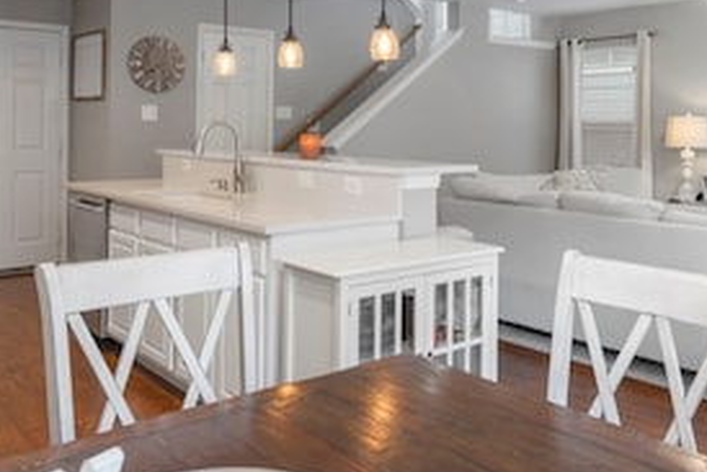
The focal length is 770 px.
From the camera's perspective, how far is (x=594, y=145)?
25.0 feet

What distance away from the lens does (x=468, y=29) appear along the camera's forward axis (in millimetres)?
7280

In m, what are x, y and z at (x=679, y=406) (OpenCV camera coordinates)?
(0.68, 0.35, 1.61)

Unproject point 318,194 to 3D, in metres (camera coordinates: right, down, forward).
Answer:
(-0.16, -0.22, 3.81)

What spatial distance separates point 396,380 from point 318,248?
5.35 ft

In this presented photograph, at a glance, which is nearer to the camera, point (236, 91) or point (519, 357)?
point (519, 357)

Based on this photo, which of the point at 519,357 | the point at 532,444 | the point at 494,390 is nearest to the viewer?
the point at 532,444

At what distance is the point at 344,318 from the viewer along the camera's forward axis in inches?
116

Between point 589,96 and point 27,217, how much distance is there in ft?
17.5

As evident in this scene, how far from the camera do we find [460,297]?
3305mm

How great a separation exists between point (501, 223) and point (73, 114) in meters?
4.06

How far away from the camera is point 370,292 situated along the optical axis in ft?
9.83

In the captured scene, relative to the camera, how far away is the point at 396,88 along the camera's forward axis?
271 inches

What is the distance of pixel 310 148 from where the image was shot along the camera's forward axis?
436cm

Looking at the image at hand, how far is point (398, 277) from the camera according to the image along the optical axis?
3.05 metres

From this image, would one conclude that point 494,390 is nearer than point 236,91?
Yes

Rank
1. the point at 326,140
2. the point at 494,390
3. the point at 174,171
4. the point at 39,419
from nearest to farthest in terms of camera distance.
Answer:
the point at 494,390 → the point at 39,419 → the point at 174,171 → the point at 326,140

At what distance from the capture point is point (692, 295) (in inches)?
64.3

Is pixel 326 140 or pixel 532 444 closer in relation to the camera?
pixel 532 444

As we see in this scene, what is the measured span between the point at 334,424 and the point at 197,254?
0.61 metres

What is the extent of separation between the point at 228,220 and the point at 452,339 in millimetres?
1095

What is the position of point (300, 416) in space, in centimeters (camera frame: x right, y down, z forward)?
(-9, 34, 157)

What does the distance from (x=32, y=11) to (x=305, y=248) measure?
455 centimetres
